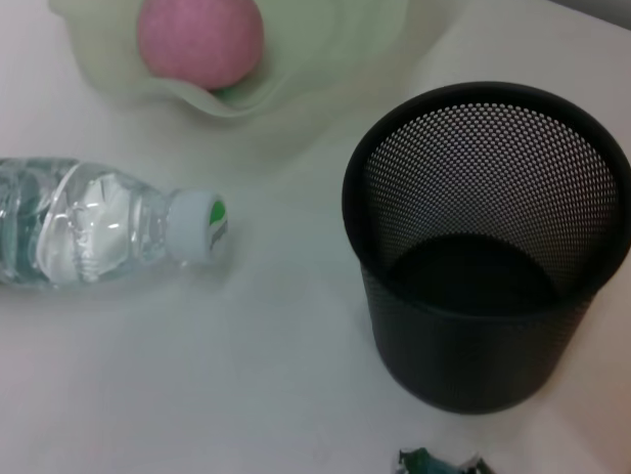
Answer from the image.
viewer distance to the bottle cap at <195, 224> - 0.26 meters.
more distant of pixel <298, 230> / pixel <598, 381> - Pixel <298, 230>.
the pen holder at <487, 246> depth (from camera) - 0.28 meters.
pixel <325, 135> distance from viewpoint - 0.33 meters.
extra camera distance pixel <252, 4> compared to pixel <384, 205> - 0.10 meters.
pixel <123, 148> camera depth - 0.35 meters.
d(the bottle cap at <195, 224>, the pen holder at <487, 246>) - 0.13 meters.
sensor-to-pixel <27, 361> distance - 0.29 meters.
